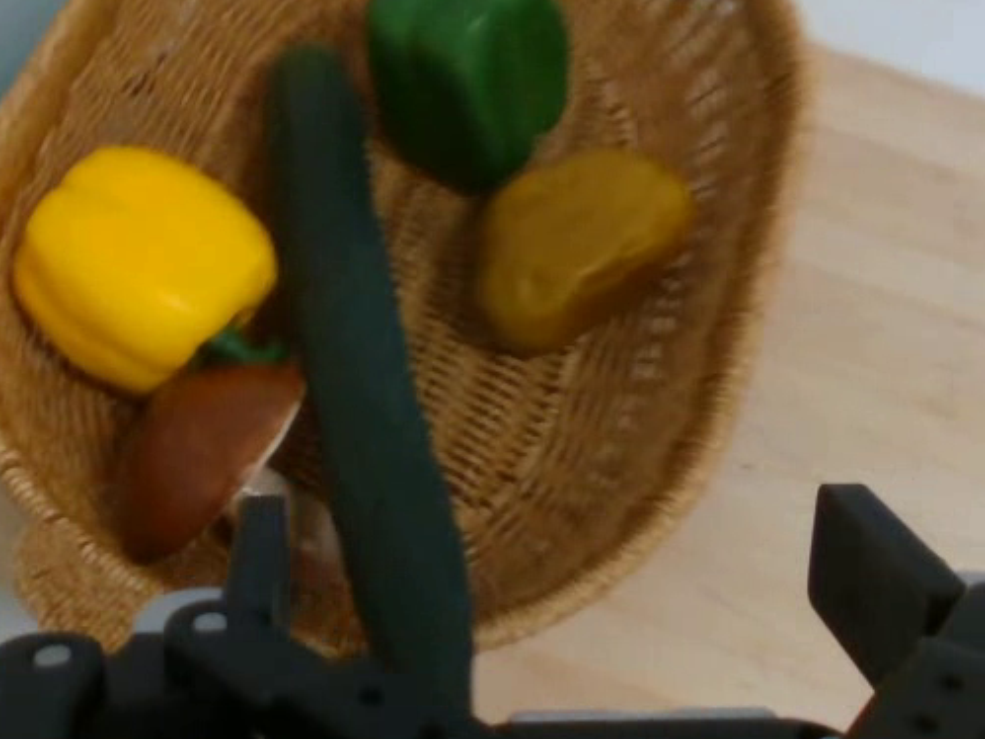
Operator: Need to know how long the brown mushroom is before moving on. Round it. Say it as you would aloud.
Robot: seven centimetres
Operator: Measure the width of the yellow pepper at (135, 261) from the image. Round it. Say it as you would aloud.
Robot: eight centimetres
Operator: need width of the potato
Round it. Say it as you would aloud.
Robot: six centimetres
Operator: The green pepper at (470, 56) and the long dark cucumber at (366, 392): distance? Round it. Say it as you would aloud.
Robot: fourteen centimetres
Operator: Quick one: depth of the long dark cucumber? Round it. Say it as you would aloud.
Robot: thirty-seven centimetres
